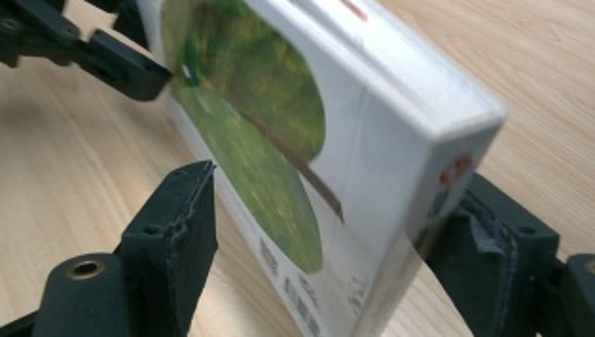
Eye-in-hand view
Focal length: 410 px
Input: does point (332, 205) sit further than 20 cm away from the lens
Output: nope
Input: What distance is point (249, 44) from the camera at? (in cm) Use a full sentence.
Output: Seen from the camera, point (249, 44) lies at a depth of 9.5 cm.
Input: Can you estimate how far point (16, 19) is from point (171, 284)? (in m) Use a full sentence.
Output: A string stretched from point (171, 284) to point (16, 19) would measure 0.164 m.
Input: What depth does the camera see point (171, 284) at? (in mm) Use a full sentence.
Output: The camera sees point (171, 284) at a depth of 70 mm.
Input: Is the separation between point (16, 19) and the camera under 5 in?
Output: nope
